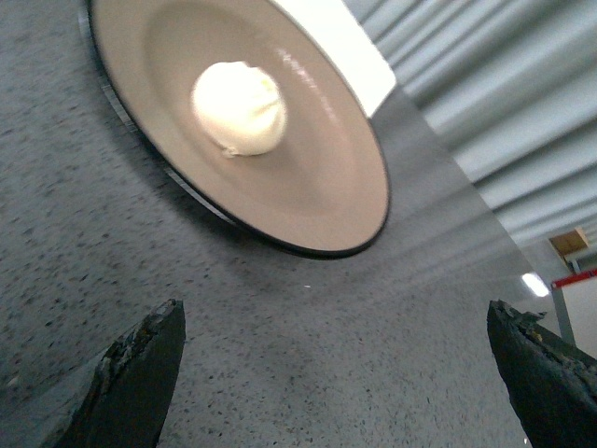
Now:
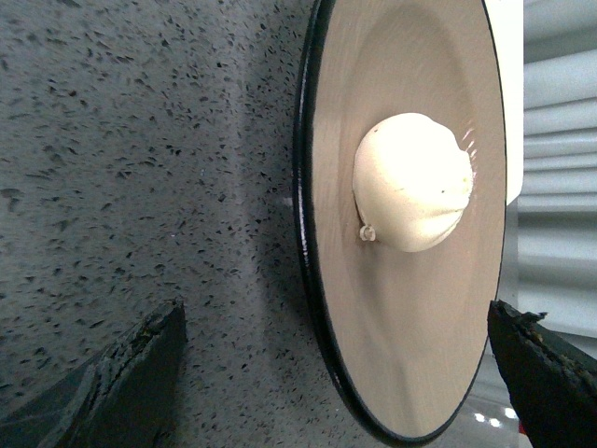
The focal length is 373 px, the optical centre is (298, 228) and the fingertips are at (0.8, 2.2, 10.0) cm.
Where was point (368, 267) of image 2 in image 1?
[253, 176]
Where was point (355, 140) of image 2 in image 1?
[186, 106]
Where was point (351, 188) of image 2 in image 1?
[201, 133]
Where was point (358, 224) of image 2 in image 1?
[220, 150]
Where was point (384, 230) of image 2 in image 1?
[240, 143]
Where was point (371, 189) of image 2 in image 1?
[214, 124]
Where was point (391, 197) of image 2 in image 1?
[226, 120]
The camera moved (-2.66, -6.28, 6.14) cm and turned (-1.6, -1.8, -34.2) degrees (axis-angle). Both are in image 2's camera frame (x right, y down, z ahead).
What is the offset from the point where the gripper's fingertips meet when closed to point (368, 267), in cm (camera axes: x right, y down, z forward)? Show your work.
Same point in image 1: (253, 176)
Lens distortion: small
With the camera's turn undone = (253, 176) rotated by (1.6, 1.8, 34.2) degrees = (304, 153)
Parallax in y = 153 - 267 = -114 px
Pixels from centre = 153 - 228 = -75 px
Depth = (focal length × move down - pixels from centre × move ahead) / parallax = (373 × (-6.28) - (-75) × 6.14) / (-114) = (-2342.44 - (-460.5)) / (-114) = -1881.94 / (-114) = 16.5 cm
Right of the camera = (x - centre x) × depth / focal length = (368 - 298) × 16.5 / 373 = 3.1 cm
Down from the camera = (y - centre y) × depth / focal length = (267 - 228) × 16.5 / 373 = 1.7 cm
Offset = (right, down, depth) - fingertips = (3.1, 1.7, 16.5) - (0.8, 2.2, 10.0) = (2.3, -0.5, 6.5) cm
Between the fingers? no
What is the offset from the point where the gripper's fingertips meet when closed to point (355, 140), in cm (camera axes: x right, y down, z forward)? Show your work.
Same point in image 1: (186, 106)
Lens distortion: small
With the camera's turn undone = (186, 106) rotated by (1.6, 1.8, 34.2) degrees = (288, 57)
Parallax in y = 57 - 140 = -83 px
Pixels from centre = 57 - 228 = -171 px
Depth = (focal length × move down - pixels from centre × move ahead) / parallax = (373 × (-6.28) - (-171) × 6.14) / (-83) = (-2342.44 - (-1049.94)) / (-83) = -1292.5 / (-83) = 15.6 cm
Right of the camera = (x - centre x) × depth / focal length = (355 - 298) × 15.6 / 373 = 2.4 cm
Down from the camera = (y - centre y) × depth / focal length = (140 - 228) × 15.6 / 373 = -3.7 cm
Offset = (right, down, depth) - fingertips = (2.4, -3.7, 15.6) - (0.8, 2.2, 10.0) = (1.6, -5.9, 5.6) cm
Between the fingers? no
